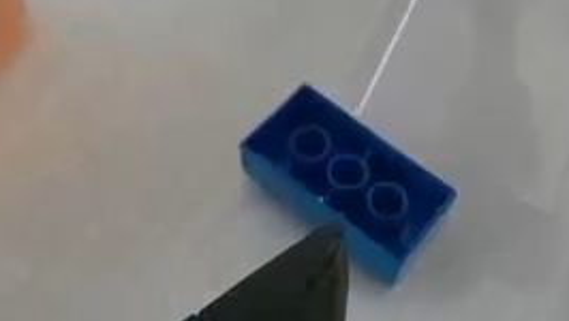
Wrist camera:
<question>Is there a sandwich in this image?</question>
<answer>Nope.</answer>
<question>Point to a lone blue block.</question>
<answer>(349, 180)</answer>
